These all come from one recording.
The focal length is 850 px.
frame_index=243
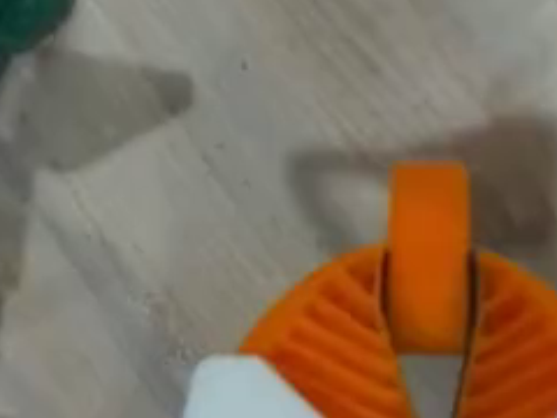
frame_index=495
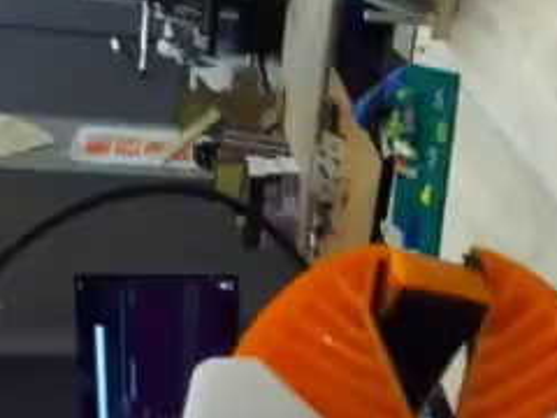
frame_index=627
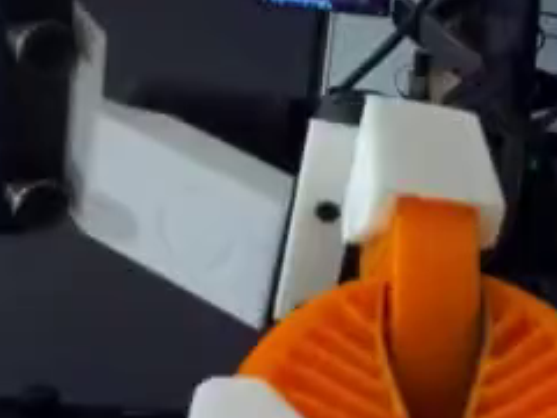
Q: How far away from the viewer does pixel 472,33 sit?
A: 1083 millimeters.
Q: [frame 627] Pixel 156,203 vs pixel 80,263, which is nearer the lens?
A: Pixel 156,203.
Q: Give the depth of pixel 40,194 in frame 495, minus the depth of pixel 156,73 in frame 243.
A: 3284 millimeters.
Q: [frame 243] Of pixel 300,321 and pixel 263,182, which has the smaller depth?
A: Pixel 300,321.
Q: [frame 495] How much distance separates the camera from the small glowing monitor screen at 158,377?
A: 2249 millimeters.
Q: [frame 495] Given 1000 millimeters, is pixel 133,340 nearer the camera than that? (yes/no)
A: No.
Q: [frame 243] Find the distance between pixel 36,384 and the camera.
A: 335 millimeters.
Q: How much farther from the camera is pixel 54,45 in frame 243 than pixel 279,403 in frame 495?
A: 164 millimeters.
